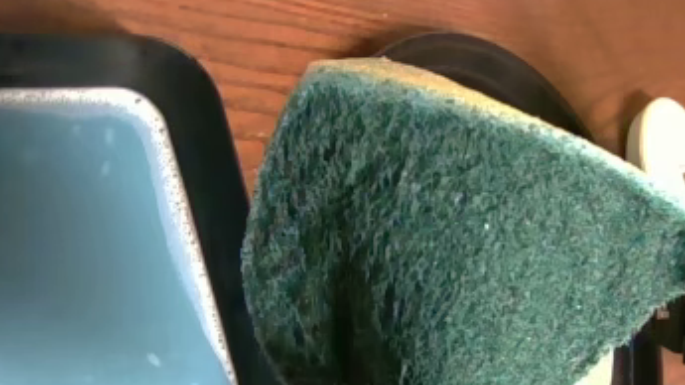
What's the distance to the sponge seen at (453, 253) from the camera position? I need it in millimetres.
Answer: About 82 millimetres.
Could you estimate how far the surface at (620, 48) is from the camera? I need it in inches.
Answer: 25.8 inches from the camera.
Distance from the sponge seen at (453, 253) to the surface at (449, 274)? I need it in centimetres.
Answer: Roughly 0.3 centimetres in a straight line.
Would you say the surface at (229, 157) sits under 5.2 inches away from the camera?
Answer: no
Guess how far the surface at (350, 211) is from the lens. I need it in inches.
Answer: I'd estimate 3.4 inches.
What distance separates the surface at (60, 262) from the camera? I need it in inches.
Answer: Roughly 9.7 inches.
